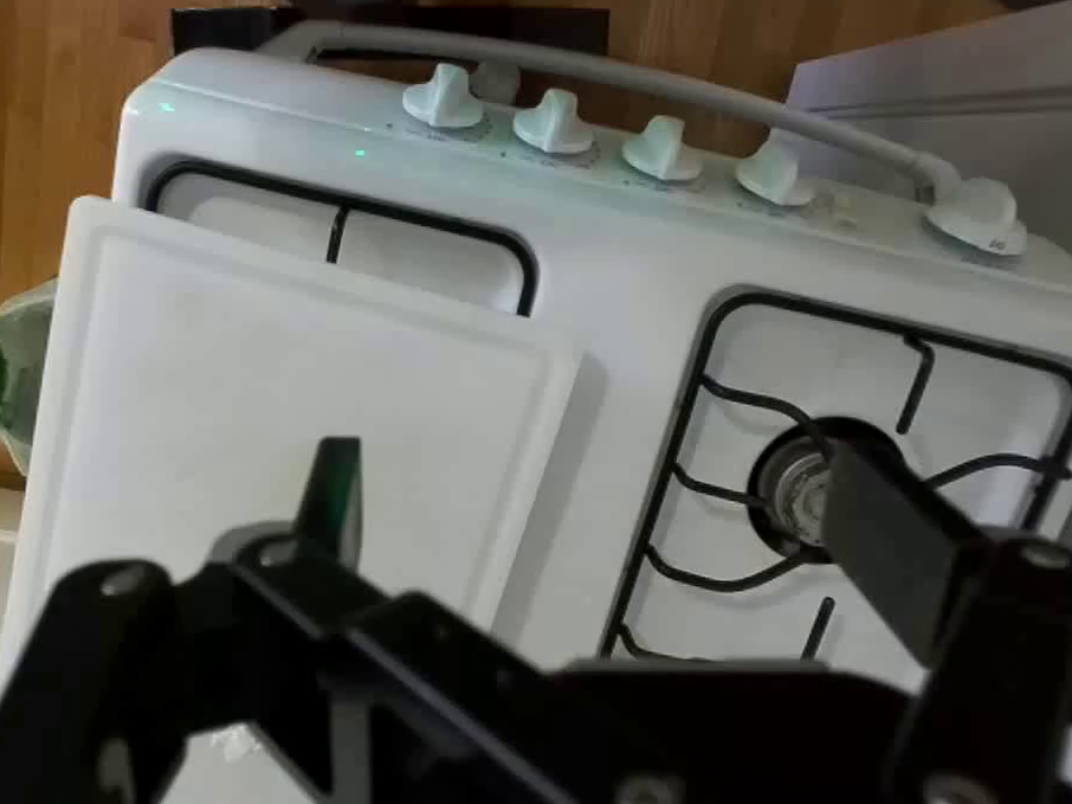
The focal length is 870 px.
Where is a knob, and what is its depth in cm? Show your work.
Location: (549, 127)
Edge pixels: (522, 140), (576, 116)
Size in the image = sqrt((576 - 522)^2 + (140 - 116)^2) = 59 px
Physical size ≈ 3.5 cm
Distance from the camera = focal length * physical size / size in the image = 870 * 3.5 / 59 = 51.6 cm
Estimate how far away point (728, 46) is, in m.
1.307
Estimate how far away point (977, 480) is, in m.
0.515
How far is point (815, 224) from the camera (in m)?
0.510
